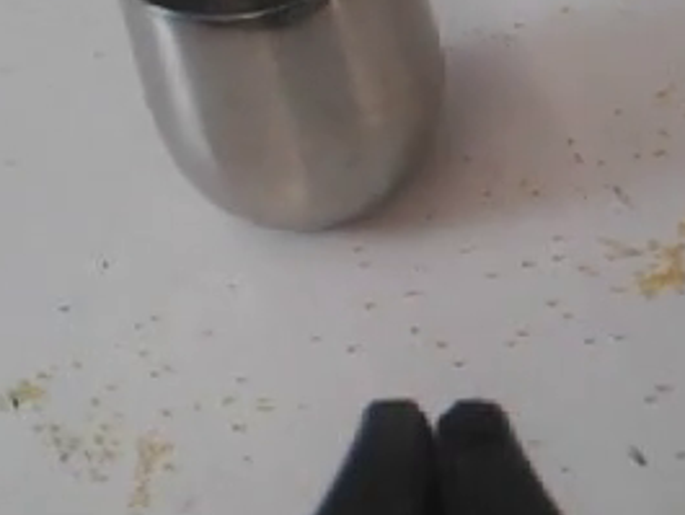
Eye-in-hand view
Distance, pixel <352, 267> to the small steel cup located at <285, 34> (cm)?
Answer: Around 6.9 cm.
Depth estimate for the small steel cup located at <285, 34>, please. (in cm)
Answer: 27.2 cm or so.
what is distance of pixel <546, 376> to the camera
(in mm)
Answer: Depth: 283 mm.
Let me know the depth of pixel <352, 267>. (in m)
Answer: 0.317 m.
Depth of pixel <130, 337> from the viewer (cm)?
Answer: The depth is 31.6 cm.
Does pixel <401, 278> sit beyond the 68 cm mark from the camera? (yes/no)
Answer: No.
